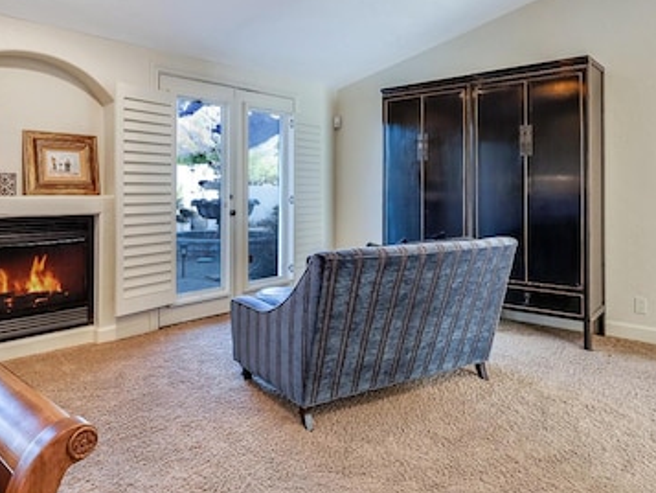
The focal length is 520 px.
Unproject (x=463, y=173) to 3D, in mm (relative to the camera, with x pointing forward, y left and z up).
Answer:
(4186, -1101, 600)

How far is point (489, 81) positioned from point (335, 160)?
82.7 inches

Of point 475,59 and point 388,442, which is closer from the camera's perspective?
point 388,442

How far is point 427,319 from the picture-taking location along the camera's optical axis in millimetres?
2722

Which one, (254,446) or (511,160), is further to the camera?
(511,160)

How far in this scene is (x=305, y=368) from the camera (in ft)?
8.13

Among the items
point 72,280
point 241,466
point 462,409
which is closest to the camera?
point 241,466

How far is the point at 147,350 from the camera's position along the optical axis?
3748 millimetres

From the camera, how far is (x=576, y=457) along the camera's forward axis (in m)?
2.32

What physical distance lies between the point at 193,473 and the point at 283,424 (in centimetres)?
54

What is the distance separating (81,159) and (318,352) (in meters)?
2.53

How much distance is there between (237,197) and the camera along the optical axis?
15.5 feet

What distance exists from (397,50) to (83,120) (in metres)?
2.90

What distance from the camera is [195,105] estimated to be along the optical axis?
446 centimetres

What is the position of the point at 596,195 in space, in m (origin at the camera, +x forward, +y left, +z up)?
(3.85, -1.98, 0.39)

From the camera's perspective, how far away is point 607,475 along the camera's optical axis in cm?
218

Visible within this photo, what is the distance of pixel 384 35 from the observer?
4.52m

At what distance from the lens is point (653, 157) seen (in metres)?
3.84

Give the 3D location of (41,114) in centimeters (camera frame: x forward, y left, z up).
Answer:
(360, 204, 94)

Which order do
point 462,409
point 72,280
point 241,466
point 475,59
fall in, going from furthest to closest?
point 475,59 → point 72,280 → point 462,409 → point 241,466

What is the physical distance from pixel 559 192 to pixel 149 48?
3319 mm

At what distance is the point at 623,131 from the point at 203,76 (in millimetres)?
3419
